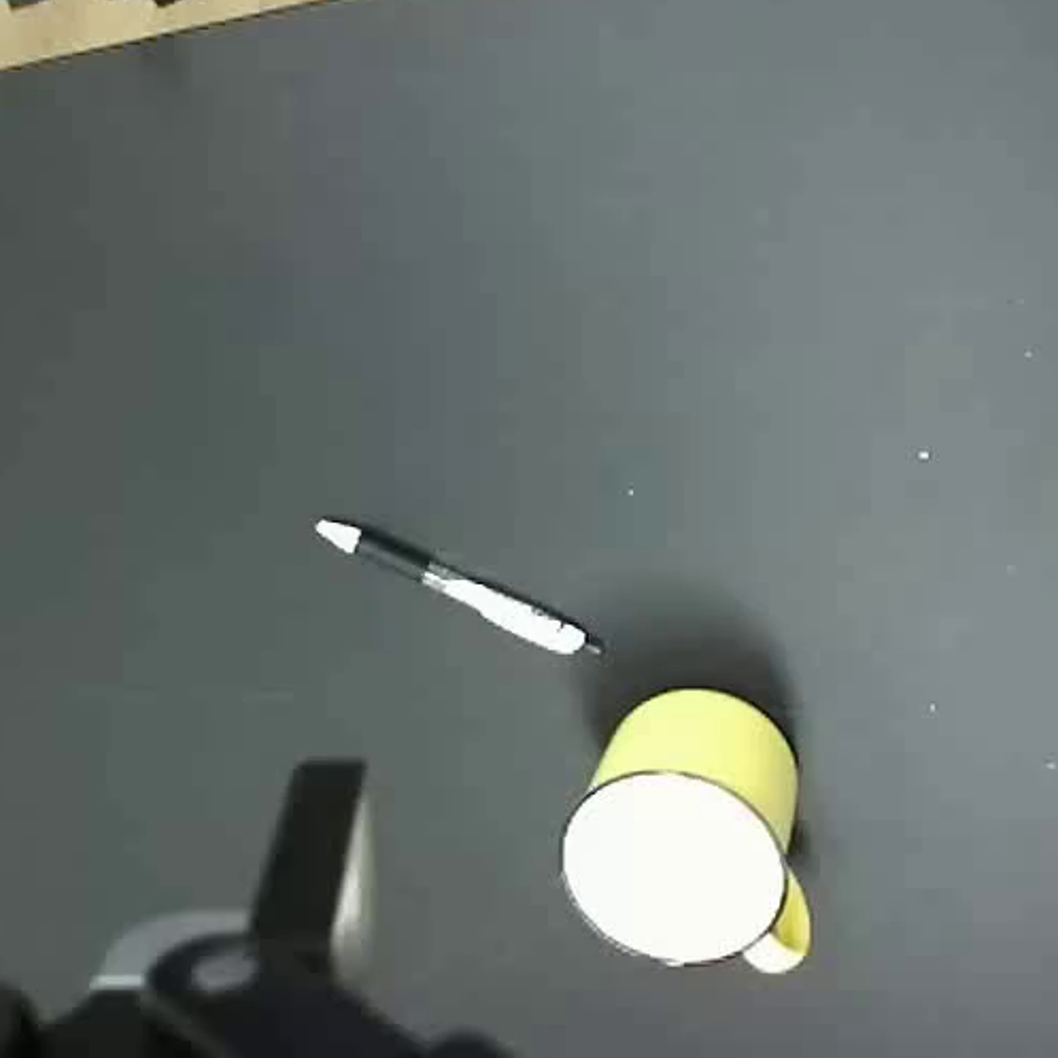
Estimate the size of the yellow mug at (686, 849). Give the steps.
Real size ≈ 11.8 cm
Edges: (686, 691), (686, 963)
Size in the image = 963 - 691 = 272 px
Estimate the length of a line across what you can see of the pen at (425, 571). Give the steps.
Real size ≈ 13.9 cm
Edges: (320, 522), (595, 652)
Size in the image = √((595 - 320)² + (652 - 522)²) = 304 px
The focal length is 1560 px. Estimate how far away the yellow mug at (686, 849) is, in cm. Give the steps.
Distance = focal length · real size / size in the image = 1560 · 11.8 / 272 = 67.7 cm
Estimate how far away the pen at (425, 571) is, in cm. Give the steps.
Distance = focal length · real size / size in the image = 1560 · 13.9 / 304 = 71.3 cm
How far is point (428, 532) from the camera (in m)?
0.70
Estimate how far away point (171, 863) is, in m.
0.83
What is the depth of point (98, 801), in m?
0.83
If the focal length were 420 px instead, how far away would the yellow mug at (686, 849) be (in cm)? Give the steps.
Distance = focal length · real size / size in the image = 420 · 11.8 / 272 = 18.2 cm
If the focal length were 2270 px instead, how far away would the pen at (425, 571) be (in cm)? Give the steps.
Distance = focal length · real size / size in the image = 2270 · 13.9 / 304 = 103.8 cm
